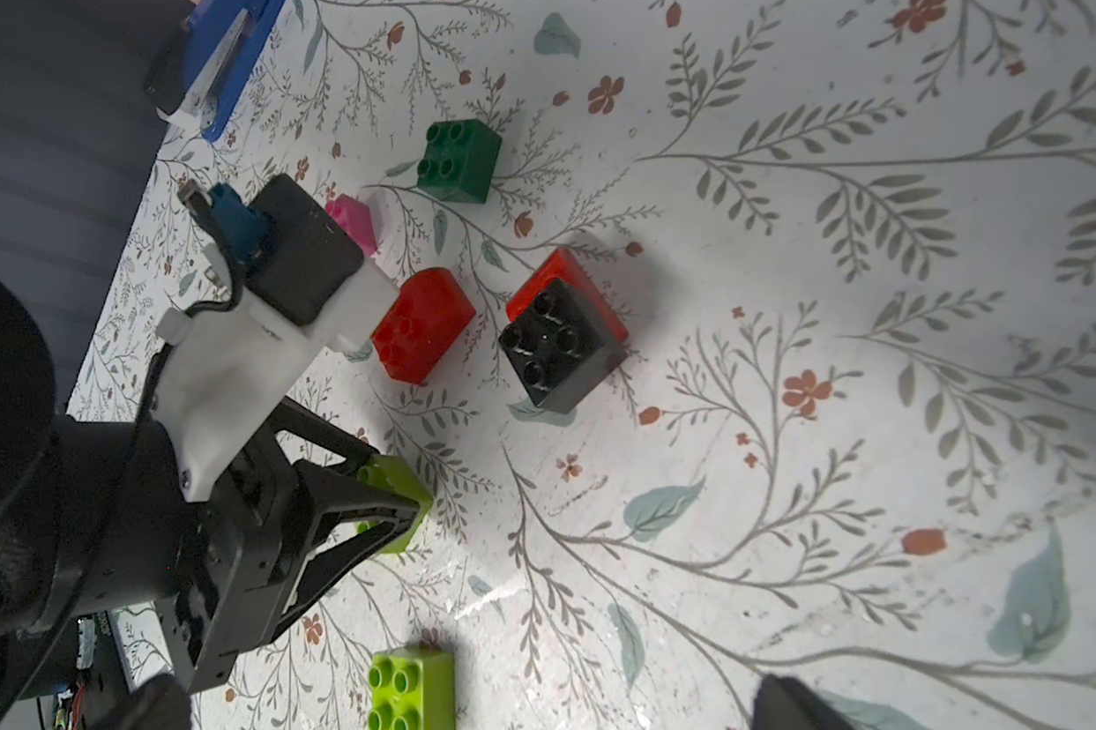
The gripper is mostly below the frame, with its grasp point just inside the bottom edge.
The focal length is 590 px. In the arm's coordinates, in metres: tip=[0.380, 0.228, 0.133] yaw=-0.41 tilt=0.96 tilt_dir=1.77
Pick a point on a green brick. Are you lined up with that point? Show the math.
Green brick: pixel (457, 161)
Going straight down, the gripper lands at: (728, 636)
Offset right in the picture ≈ -0.097 m
Offset up in the picture ≈ 0.189 m
Picture right, in the arm's axes = (cos(yaw), sin(yaw)) = (cos(-0.41), sin(-0.41)) = (0.917, -0.399)
Picture up, in the arm's axes = (-sin(yaw), cos(yaw)) = (0.399, 0.917)
Move = offset right × picture right + offset up × picture up = -0.097 × (0.917, -0.399) + 0.189 × (0.399, 0.917) = (-0.014, 0.212) m
New position = tip + move = (0.380, 0.228) + (-0.014, 0.212) = (0.366, 0.440) m
Distance to move = √((-0.014)² + 0.212²) = 0.212 m
Lined up (within 0.02 m)? 0.212 ≥ 0.02, so no
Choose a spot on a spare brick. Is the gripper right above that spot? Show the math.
Spare brick: pixel (413, 695)
Going straight down, the gripper lands at: (728, 636)
Offset right in the picture ≈ -0.123 m
Offset up in the picture ≈ -0.030 m
Picture right, in the arm's axes = (cos(yaw), sin(yaw)) = (cos(-0.41), sin(-0.41)) = (0.917, -0.399)
Picture up, in the arm's axes = (-sin(yaw), cos(yaw)) = (0.399, 0.917)
Move = offset right × picture right + offset up × picture up = -0.123 × (0.917, -0.399) + (-0.030) × (0.399, 0.917) = (-0.125, 0.022) m
New position = tip + move = (0.380, 0.228) + (-0.125, 0.022) = (0.255, 0.250) m
Distance to move = √((-0.125)² + 0.022²) = 0.127 m
Lined up (within 0.02 m)? 0.127 ≥ 0.02, so no
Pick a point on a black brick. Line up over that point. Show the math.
Black brick: pixel (558, 346)
Going straight down, the gripper lands at: (728, 636)
Offset right in the picture ≈ -0.034 m
Offset up in the picture ≈ 0.086 m
Picture right, in the arm's axes = (cos(yaw), sin(yaw)) = (cos(-0.41), sin(-0.41)) = (0.917, -0.399)
Picture up, in the arm's axes = (-sin(yaw), cos(yaw)) = (0.399, 0.917)
Move = offset right × picture right + offset up × picture up = -0.034 × (0.917, -0.399) + 0.086 × (0.399, 0.917) = (0.003, 0.092) m
New position = tip + move = (0.380, 0.228) + (0.003, 0.092) = (0.383, 0.320) m
Distance to move = √(0.003² + 0.092²) = 0.092 m
Lined up already (within 0.02 m)? 0.092 ≥ 0.02, so no
